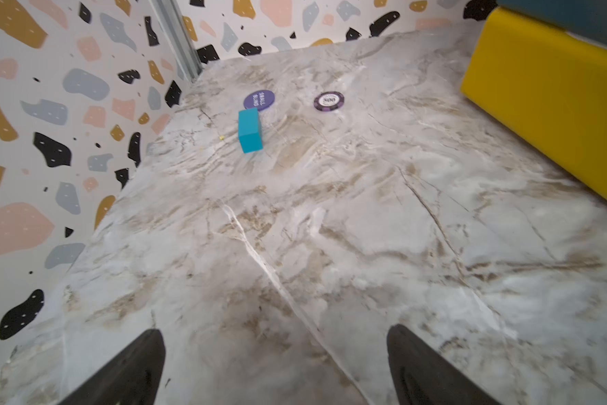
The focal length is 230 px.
How far does the TCP still need to travel forward to reach the level of the small cyan block, in millimetres? Return JSON. Answer: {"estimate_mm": 243}
In its own camera frame, must the tool tip rise or drop to point straight at the small cyan block? Return JSON. Answer: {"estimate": "up"}
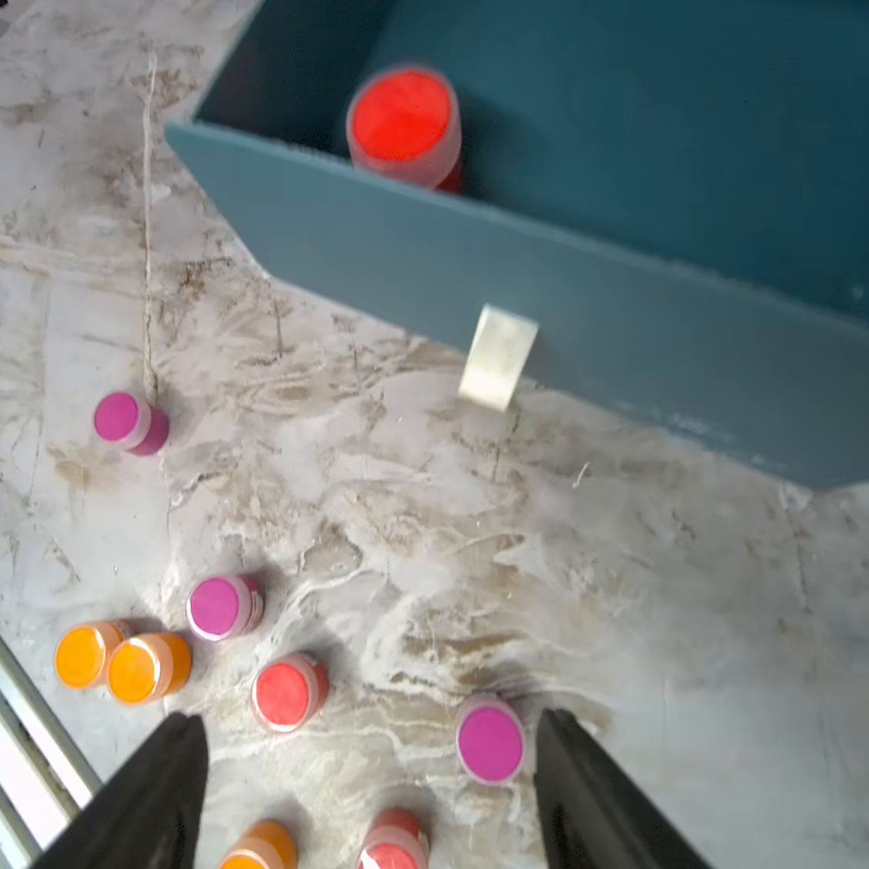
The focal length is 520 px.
How far does the TCP still need to travel forward to reach the level of the magenta can at pixel (x=131, y=422), in millimetres? Return JSON. Answer: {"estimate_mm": 225}
In its own camera frame, must the tool tip rise or drop to point straight at the orange can at pixel (x=260, y=863)? Return JSON. Answer: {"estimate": "down"}
